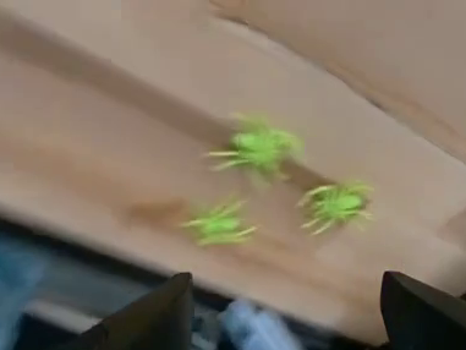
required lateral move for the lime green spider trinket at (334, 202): Right
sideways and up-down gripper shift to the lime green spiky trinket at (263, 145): Left: 0.3 inches; up: 1.1 inches
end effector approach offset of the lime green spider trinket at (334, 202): 2.8 inches
